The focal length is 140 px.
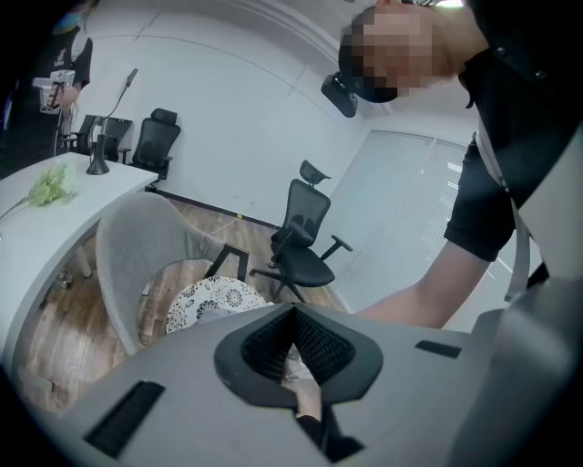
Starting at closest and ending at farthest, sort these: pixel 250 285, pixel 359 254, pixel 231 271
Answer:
pixel 231 271
pixel 250 285
pixel 359 254

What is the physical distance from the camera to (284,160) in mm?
1934

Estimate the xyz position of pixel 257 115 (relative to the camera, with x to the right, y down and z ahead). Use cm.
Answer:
(-44.9, -159.6, 147.3)

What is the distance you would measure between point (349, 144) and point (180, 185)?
2772 millimetres

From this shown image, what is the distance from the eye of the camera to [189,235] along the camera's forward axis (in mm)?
444

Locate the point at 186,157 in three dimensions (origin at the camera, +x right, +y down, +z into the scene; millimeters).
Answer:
(-1420, -1048, 1454)

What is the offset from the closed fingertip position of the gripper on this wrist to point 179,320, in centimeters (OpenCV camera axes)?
(-37.9, 23.5, 22.9)

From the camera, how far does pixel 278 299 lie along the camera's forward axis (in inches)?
47.04

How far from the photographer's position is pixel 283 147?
181.8cm

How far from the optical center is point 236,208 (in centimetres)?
212.4

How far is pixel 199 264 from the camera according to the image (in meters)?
1.088

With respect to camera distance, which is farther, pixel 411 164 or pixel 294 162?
pixel 294 162

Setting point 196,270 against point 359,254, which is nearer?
point 196,270

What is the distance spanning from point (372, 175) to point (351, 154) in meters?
0.727

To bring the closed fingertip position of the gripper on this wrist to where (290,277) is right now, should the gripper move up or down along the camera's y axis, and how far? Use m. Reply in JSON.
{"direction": "down", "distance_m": 0.244}

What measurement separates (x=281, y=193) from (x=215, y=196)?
3.460 ft

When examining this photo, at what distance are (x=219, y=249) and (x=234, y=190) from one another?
1690 millimetres

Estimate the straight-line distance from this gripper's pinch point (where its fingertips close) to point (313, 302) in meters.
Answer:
1.500

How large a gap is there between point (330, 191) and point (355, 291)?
170.1 centimetres

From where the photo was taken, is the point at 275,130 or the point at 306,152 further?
the point at 306,152

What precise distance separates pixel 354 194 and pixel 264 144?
1.500 meters

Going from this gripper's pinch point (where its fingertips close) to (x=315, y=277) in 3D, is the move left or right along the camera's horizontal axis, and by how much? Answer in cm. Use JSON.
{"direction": "right", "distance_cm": 18.2}

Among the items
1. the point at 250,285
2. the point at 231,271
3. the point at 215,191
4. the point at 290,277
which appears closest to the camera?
the point at 231,271

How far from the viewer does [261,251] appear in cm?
177.3

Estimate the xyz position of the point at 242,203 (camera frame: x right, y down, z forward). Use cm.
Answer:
(-77.4, -49.2, 211.6)

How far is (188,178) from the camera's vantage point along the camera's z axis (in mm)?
1613

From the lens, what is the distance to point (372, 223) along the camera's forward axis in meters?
1.576
